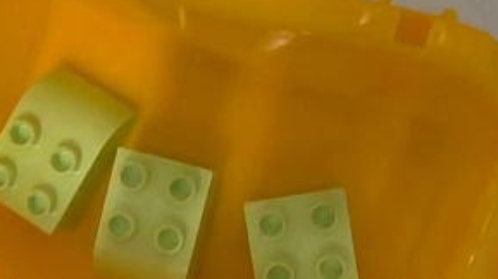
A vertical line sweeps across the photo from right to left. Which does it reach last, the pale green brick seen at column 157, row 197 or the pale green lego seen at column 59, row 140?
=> The pale green lego
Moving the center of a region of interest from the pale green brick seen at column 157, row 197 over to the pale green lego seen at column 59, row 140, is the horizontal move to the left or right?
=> Left
